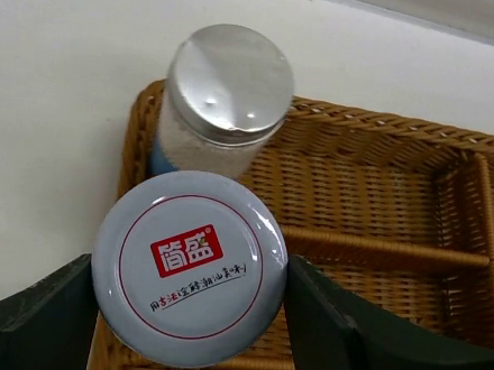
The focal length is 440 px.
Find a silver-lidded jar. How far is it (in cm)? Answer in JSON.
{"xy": [229, 84], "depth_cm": 19.8}
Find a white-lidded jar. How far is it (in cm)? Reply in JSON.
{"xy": [189, 260], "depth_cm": 13.6}
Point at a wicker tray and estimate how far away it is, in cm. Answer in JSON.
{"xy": [441, 222], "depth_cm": 37.2}
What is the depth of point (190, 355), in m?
0.132
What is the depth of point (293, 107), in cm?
32.2
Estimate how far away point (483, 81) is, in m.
0.453
